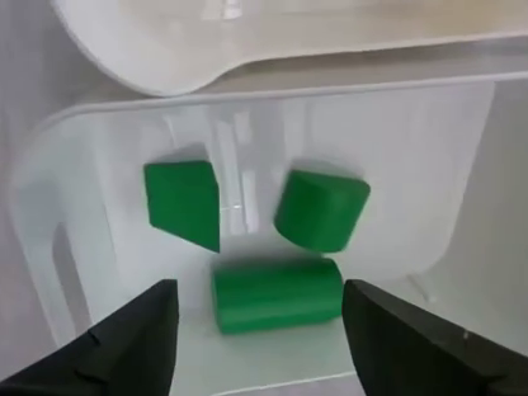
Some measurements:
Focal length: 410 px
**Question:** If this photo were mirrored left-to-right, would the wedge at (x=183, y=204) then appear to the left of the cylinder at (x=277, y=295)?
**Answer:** no

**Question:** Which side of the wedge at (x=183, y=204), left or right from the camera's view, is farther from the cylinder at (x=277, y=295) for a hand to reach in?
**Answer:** left

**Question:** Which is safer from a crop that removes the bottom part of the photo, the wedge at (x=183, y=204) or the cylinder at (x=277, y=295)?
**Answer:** the wedge

